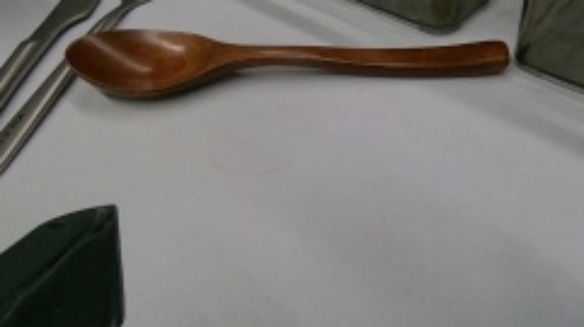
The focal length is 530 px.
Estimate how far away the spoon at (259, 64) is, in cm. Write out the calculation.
Real size ≈ 17.6 cm
Endpoints: (71, 64), (507, 64)
Size in pixels = 507 − 71 = 436 px
Distance = focal length × real size / size in pixels = 530 × 17.6 / 436 = 21.4 cm
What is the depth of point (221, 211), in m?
0.178
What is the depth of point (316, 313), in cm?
14.8
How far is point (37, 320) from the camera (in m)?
0.065
